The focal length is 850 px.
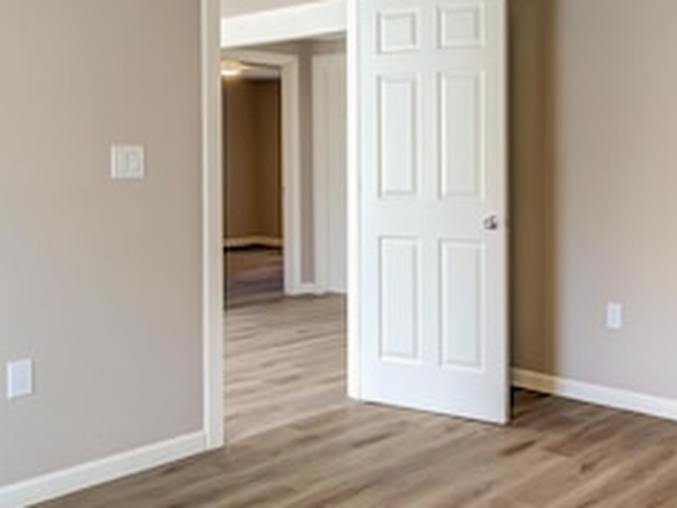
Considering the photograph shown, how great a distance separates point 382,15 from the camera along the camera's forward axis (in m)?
4.30

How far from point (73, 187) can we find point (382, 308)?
1700 mm

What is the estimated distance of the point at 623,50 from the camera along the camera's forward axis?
13.1 feet

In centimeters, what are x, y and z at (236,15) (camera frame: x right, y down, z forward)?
(-81, -201, 721)

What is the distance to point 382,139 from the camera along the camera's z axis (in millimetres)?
4425

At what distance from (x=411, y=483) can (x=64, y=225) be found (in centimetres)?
166

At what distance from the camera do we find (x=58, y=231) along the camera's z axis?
3.48 m

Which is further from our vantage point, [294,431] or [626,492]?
[294,431]

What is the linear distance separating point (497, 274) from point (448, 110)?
2.75 ft

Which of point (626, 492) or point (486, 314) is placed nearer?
point (626, 492)

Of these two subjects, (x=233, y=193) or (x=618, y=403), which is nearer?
(x=618, y=403)

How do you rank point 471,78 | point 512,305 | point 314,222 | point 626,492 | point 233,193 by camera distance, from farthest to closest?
point 233,193 > point 314,222 > point 512,305 > point 471,78 > point 626,492

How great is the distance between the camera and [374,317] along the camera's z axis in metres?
4.56

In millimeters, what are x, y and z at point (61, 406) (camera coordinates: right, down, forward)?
(-1005, 551, 3562)

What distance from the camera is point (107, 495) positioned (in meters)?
3.56

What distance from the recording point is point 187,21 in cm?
371

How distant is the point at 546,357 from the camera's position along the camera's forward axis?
4582mm

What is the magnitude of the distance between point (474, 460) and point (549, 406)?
88cm

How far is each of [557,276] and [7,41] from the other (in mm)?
2785

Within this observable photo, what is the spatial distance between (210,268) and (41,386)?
0.79 m

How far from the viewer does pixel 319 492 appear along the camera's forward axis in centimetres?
342

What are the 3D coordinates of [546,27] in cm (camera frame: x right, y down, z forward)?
(112, -122, 434)

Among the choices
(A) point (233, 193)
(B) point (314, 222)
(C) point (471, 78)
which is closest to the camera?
(C) point (471, 78)
